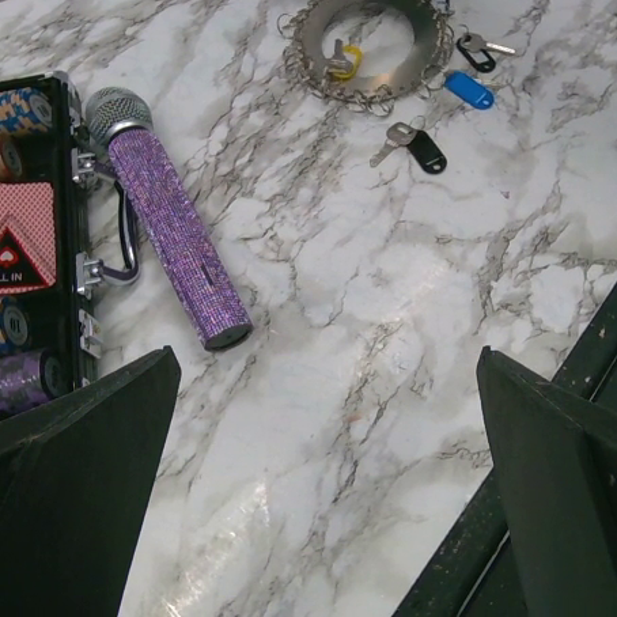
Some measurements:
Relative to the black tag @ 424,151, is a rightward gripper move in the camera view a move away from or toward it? Toward
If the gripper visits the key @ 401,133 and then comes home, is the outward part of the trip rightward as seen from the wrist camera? Yes
